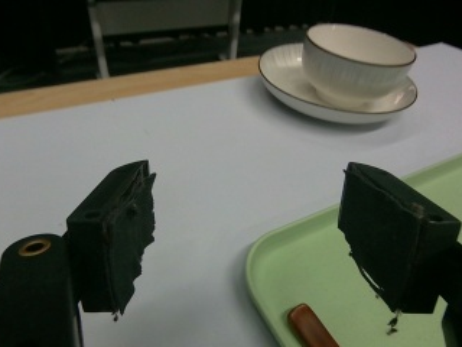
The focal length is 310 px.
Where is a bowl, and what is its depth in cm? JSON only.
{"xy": [357, 61], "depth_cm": 28.9}
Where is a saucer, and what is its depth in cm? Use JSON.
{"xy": [280, 67], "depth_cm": 40.7}
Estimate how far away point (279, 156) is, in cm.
29.3
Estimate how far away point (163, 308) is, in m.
0.181
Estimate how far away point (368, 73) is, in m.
0.293
